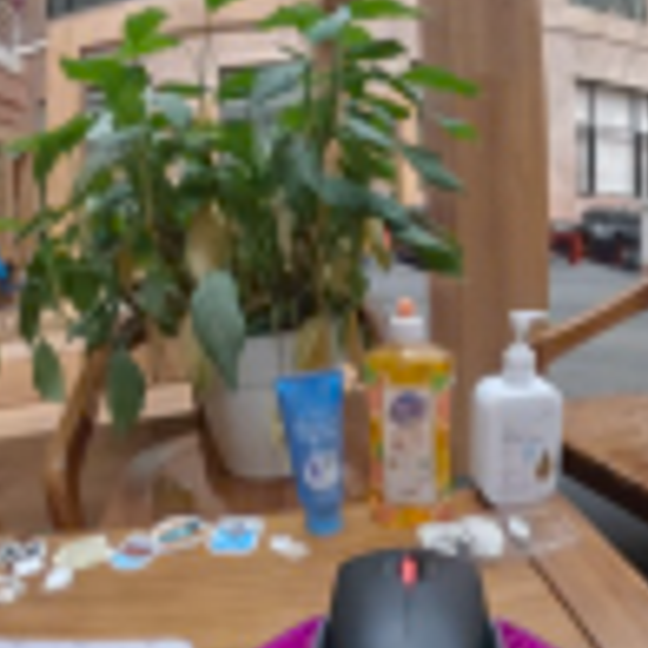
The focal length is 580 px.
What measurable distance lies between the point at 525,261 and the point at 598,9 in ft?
24.22

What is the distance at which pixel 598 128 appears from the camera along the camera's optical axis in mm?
7554

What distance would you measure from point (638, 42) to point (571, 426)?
8129 millimetres

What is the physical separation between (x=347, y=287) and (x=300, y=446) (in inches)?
18.97

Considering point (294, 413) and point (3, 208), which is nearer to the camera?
point (294, 413)

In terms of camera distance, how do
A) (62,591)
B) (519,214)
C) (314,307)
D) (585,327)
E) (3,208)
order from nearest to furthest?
(62,591)
(314,307)
(585,327)
(519,214)
(3,208)

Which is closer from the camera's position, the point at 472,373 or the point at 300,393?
the point at 300,393

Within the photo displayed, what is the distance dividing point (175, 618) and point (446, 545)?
0.25 metres

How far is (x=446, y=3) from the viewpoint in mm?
1528

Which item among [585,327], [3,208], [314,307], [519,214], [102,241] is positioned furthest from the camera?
[3,208]

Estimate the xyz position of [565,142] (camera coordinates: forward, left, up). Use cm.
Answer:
(741.4, -328.1, 268.7)

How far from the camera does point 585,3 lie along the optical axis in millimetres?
6659

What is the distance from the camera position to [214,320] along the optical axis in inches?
30.93

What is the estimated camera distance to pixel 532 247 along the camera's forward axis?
1638 mm

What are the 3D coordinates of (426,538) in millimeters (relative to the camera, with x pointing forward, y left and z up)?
(507, -93, -199)

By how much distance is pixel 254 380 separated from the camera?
3.142ft

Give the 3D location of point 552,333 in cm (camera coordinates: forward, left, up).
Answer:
(131.1, -54.1, -1.3)

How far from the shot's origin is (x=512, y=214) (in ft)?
5.32

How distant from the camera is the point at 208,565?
1.666 feet

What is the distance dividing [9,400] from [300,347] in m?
1.51

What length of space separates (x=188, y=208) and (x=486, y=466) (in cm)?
60.5

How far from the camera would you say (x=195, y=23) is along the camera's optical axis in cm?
445.5

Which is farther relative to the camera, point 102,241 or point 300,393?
point 102,241
